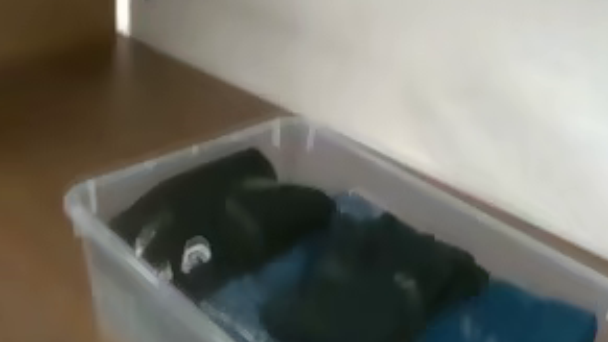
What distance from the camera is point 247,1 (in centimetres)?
103.9

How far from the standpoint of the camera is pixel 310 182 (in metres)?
0.713

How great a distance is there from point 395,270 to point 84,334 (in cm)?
28.2

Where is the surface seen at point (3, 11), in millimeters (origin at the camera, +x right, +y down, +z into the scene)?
(-485, -258, 1066)

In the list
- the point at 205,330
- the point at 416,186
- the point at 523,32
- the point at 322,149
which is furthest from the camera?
the point at 523,32

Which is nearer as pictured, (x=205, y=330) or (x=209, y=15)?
(x=205, y=330)

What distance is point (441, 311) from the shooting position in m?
0.522

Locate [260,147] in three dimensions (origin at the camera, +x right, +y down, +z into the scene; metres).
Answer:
(-0.044, -0.025, 0.684)

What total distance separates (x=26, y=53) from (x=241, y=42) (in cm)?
37.3

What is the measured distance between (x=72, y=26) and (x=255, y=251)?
0.802 meters

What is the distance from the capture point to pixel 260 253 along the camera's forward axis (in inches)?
21.52

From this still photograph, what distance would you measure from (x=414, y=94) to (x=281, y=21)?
0.244 metres

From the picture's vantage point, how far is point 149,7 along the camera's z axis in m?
1.196

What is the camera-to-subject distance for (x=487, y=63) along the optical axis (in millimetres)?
819

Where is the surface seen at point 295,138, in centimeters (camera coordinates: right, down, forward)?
(-0.9, -3.4, 70.6)

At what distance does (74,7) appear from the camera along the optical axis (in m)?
1.166

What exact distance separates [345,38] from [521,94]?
25.9cm

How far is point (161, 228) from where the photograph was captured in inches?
20.62

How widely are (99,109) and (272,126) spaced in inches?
15.37

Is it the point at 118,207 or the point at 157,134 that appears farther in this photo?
the point at 157,134

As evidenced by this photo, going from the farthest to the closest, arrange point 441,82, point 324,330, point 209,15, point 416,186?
point 209,15, point 441,82, point 416,186, point 324,330

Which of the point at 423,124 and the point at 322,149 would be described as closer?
the point at 322,149

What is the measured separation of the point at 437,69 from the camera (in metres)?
0.864
